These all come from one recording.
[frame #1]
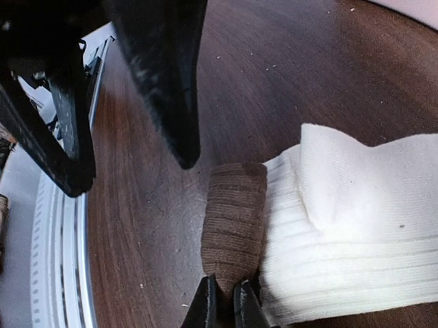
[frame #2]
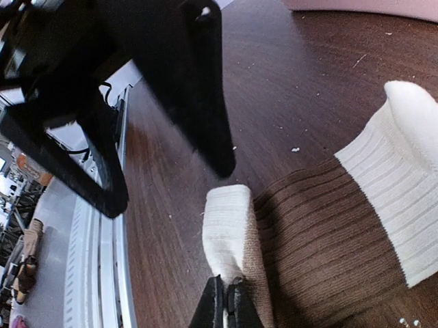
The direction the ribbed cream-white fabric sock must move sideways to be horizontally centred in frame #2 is left.
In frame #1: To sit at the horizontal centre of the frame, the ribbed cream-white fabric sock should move left.
